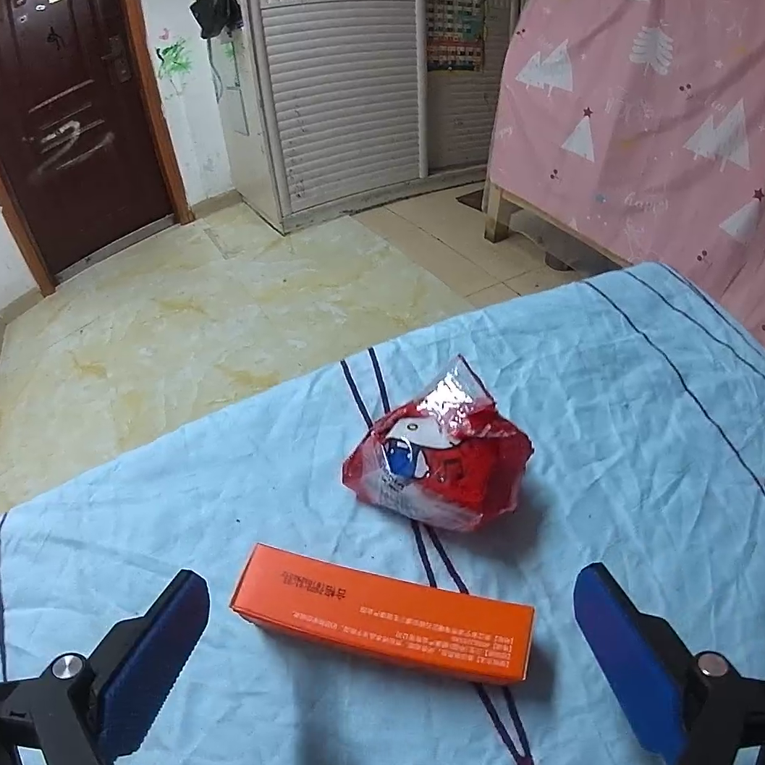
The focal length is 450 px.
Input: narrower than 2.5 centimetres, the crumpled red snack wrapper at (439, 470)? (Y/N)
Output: N.
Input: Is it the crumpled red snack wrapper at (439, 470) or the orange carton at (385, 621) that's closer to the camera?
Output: The orange carton.
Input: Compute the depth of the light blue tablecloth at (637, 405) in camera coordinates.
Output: Approximately 19.2 centimetres.
